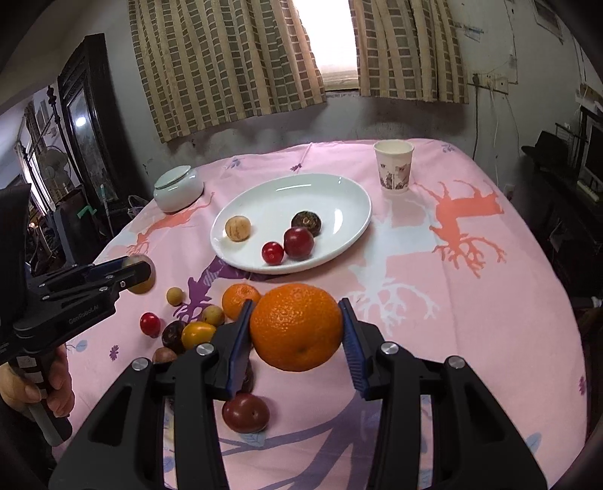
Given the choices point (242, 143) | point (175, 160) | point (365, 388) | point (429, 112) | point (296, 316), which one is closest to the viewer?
point (365, 388)

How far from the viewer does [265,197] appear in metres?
0.440

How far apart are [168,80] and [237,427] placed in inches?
50.96

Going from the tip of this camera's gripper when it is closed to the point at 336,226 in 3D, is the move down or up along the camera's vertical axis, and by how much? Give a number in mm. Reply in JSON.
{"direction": "up", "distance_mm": 67}

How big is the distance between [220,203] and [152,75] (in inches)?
42.48

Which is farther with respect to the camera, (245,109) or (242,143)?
(242,143)

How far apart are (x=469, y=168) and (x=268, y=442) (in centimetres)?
58.2

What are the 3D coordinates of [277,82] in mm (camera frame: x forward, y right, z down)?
(796, -90, -686)

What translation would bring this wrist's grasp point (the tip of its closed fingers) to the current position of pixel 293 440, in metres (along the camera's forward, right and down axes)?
(0.020, -0.006, 0.132)

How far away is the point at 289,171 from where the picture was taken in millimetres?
522

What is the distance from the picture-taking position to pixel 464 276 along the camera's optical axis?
222 mm

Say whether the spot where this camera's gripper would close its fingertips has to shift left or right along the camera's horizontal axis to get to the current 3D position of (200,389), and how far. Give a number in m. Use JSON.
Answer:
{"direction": "left", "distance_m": 0.029}

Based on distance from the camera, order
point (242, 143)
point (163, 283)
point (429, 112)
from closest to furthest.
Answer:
point (163, 283) < point (429, 112) < point (242, 143)

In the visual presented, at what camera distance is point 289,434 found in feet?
0.505

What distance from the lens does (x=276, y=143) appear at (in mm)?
1074

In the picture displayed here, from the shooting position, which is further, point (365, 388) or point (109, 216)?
point (109, 216)

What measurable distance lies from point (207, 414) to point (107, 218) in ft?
6.019

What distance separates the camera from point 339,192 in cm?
39.8

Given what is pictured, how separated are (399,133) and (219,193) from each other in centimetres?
86.2

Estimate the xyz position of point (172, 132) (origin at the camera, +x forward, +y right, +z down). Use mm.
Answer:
(1039, -702, -633)

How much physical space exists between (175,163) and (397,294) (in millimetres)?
1442

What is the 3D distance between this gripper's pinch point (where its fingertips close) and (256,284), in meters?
0.178

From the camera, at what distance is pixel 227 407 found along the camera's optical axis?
15.3 cm

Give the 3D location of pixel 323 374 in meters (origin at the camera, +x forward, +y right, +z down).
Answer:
(0.194, 0.024, 0.121)

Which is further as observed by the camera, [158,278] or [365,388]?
[158,278]

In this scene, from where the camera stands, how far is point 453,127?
796 mm

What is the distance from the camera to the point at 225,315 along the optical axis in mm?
264
